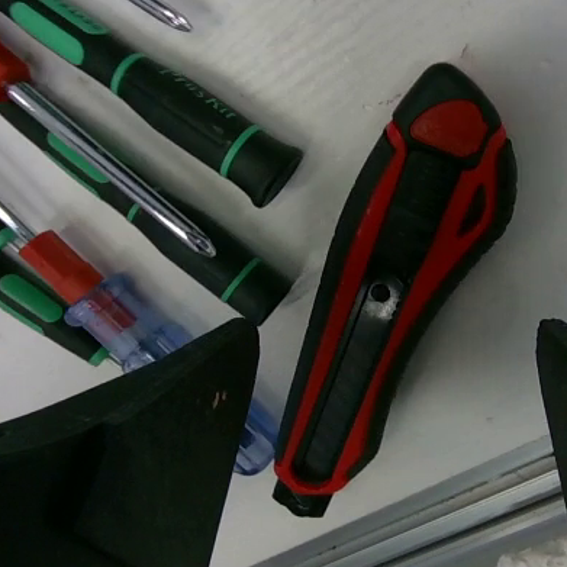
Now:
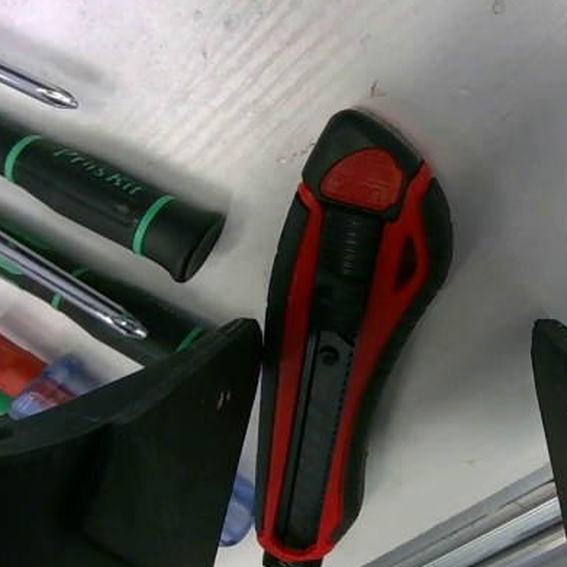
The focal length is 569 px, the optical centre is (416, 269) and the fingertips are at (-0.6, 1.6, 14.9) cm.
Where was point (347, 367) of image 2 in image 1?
[396, 306]
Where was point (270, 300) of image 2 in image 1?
[338, 231]
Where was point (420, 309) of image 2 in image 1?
[477, 256]
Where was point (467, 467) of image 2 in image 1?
[485, 423]
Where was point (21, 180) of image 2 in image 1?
[125, 92]
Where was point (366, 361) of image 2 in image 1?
[417, 300]
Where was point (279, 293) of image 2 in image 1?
[348, 225]
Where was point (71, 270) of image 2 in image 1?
[151, 186]
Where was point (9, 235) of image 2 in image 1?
[99, 143]
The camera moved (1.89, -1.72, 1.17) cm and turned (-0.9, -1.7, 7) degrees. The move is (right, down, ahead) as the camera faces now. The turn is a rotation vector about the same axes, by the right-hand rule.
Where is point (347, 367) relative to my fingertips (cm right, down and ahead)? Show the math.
In image 1: (396, 306)
Lens distortion: small
Corrected for the turn = (396, 306) rotated by (0.9, 1.7, -7) degrees = (417, 298)
Parallax in x = 417 - 347 = 70 px
Pixels from centre = 417 - 416 = 1 px
Depth = (focal length * move right - pixels from centre * move ahead) / parallax = (569 * 1.89 - 1 * 1.17) / 70 = (1075.41 - 1.17) / 70 = 1074.24 / 70 = 15.3 cm
Right of the camera = (x - centre x) * depth / focal length = (347 - 416) * 15.3 / 569 = -1.9 cm
Down from the camera = (y - centre y) * depth / focal length = (367 - 269) * 15.3 / 569 = 2.6 cm
From the fingertips = (right, down, depth) - fingertips = (-1.9, 2.6, 15.3) - (-0.6, 1.6, 14.9) = (-1.3, 1.0, 0.4) cm
Between the fingers? yes
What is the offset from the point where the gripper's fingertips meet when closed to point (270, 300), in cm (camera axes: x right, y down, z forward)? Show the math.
In image 1: (338, 231)
Lens distortion: small
Corrected for the turn = (338, 231) rotated by (0.9, 1.7, -7) degrees = (350, 231)
Parallax in x = 350 - 270 = 80 px
Pixels from centre = 350 - 416 = -66 px
Depth = (focal length * move right - pixels from centre * move ahead) / parallax = (569 * 1.89 - (-66) * 1.17) / 80 = (1075.41 - (-77.22)) / 80 = 1152.63 / 80 = 14.4 cm
Right of the camera = (x - centre x) * depth / focal length = (270 - 416) * 14.4 / 569 = -3.7 cm
Down from the camera = (y - centre y) * depth / focal length = (300 - 269) * 14.4 / 569 = 0.8 cm
From the fingertips = (right, down, depth) - fingertips = (-3.7, 0.8, 14.4) - (-0.6, 1.6, 14.9) = (-3.1, -0.8, -0.5) cm
Between the fingers? maybe
